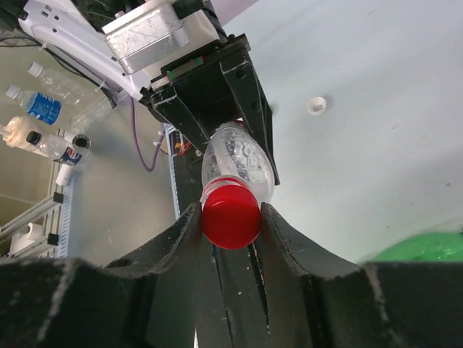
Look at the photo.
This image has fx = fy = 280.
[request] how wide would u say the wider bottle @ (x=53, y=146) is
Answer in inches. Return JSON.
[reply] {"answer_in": 2.2}
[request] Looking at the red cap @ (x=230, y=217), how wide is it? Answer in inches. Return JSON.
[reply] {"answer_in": 0.9}
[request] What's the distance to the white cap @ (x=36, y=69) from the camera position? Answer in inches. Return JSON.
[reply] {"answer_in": 27.3}
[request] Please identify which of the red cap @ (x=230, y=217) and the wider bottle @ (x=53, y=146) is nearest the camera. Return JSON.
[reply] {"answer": "red cap"}
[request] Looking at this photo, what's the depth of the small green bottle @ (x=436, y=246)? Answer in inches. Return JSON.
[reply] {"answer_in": 11.6}
